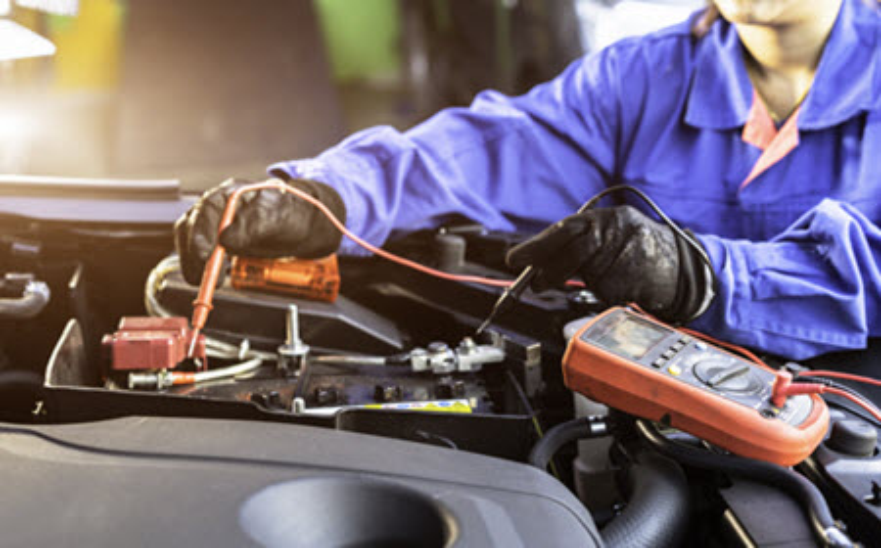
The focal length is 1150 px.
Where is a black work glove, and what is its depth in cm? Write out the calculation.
Pixel: (621, 263)
Edge pixels: (517, 245), (711, 284)
Span in pixels = sqrt((711 - 517)^2 + (284 - 245)^2) = 198 px
True span: about 16.2 cm
Distance from the camera = focal length * true span / span in pixels = 1150 * 16.2 / 198 = 94.1 cm
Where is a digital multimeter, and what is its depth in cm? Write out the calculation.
Pixel: (690, 388)
Edge pixels: (572, 339), (821, 439)
Span in pixels = sqrt((821 - 572)^2 + (439 - 339)^2) = 268 px
True span: about 19.0 cm
Distance from the camera = focal length * true span / span in pixels = 1150 * 19.0 / 268 = 81.5 cm
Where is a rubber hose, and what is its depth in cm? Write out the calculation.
Pixel: (564, 437)
Edge pixels: (529, 456), (602, 421)
Span in pixels = sqrt((602 - 529)^2 + (456 - 421)^2) = 81 px
True span: about 5.8 cm
Distance from the camera = focal length * true span / span in pixels = 1150 * 5.8 / 81 = 82.3 cm
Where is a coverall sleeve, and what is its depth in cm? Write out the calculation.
Pixel: (478, 161)
Edge pixels: (271, 169), (615, 126)
Span in pixels = sqrt((615 - 271)^2 + (169 - 126)^2) = 347 px
True span: about 39.3 cm
Distance from the camera = focal length * true span / span in pixels = 1150 * 39.3 / 347 = 130.2 cm
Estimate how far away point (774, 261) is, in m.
0.977
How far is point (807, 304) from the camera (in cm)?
97.5
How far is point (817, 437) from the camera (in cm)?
77.8
